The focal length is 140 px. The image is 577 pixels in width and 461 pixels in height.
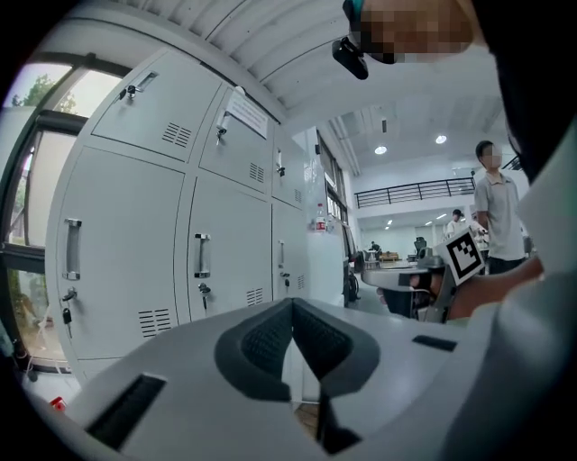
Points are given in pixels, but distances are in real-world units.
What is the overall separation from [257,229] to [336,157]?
5.54 meters

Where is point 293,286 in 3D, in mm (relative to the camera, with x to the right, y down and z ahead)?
(21, 259, 596)

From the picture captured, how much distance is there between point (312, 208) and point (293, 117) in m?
1.33

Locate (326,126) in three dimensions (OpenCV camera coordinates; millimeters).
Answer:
(1207, -3313, 3620)

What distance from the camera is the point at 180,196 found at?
10.67 inches

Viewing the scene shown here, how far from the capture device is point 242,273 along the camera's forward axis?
0.39m

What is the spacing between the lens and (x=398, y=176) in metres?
4.43

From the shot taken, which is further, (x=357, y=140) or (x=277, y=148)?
(x=357, y=140)

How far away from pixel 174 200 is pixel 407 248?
667.2 centimetres

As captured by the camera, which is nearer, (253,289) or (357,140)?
(253,289)

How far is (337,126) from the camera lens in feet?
12.28

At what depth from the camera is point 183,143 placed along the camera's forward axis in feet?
0.89

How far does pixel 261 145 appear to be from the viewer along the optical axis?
0.52 meters

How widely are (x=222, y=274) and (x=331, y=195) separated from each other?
401.2 cm

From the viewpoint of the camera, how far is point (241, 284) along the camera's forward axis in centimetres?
38.3

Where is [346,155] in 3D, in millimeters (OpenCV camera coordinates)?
(2348, -3062, 4873)

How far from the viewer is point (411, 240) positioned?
440.1 cm

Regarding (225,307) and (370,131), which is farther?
(370,131)

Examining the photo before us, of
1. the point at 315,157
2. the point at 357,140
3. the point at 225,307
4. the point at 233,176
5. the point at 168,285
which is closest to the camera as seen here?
the point at 168,285

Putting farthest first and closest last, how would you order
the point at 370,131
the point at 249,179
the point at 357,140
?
1. the point at 357,140
2. the point at 370,131
3. the point at 249,179

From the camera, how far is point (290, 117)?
4.586ft

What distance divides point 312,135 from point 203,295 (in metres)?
3.02

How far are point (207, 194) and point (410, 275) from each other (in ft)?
1.51
